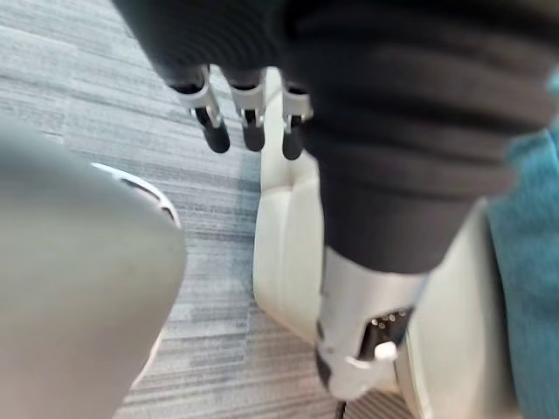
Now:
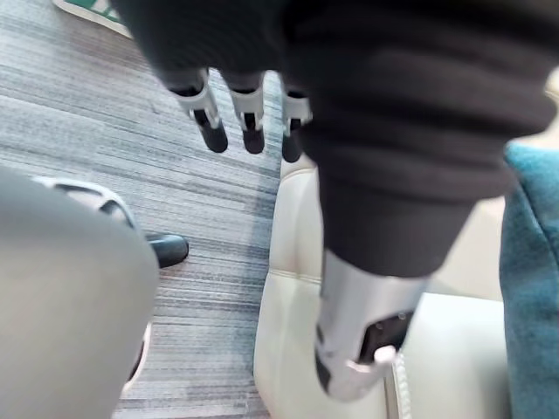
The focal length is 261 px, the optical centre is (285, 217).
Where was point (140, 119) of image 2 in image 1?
[114, 43]
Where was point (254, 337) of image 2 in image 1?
[251, 264]
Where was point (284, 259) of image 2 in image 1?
[277, 175]
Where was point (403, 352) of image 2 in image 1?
hidden
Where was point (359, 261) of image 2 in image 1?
on the gripper
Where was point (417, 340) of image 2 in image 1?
hidden
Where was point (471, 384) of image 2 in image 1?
hidden
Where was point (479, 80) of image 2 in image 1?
on the gripper
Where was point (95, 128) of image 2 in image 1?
[68, 53]
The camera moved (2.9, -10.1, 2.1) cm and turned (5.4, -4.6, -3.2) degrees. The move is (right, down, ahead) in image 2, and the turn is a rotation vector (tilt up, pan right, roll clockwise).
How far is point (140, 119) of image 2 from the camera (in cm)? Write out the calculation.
Match in image 1: (114, 43)
Lens distortion: small
Corrected for the turn = (114, 43) rotated by (-5.4, 4.6, 3.2) degrees = (159, 76)
Disparity in y = 76 − 119 = -43 px
Pixels from centre = 76 − 217 = -141 px
Depth = (focal length × move down − pixels from centre × move ahead) / disparity = (261 × (-10.1) − (-141) × 2.1) / (-43) = (-2636.1 − (-296.1)) / (-43) = -2340 / (-43) = 54.4 cm
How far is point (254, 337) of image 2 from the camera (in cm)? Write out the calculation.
Match in image 1: (251, 264)
Lens distortion: small
Corrected for the turn = (251, 264) rotated by (-5.4, 4.6, 3.2) degrees = (268, 288)
Disparity in y = 288 − 337 = -49 px
Pixels from centre = 288 − 217 = 71 px
Depth = (focal length × move down − pixels from centre × move ahead) / disparity = (261 × (-10.1) − 71 × 2.1) / (-49) = (-2636.1 − 149.1) / (-49) = -2785.2 / (-49) = 56.8 cm
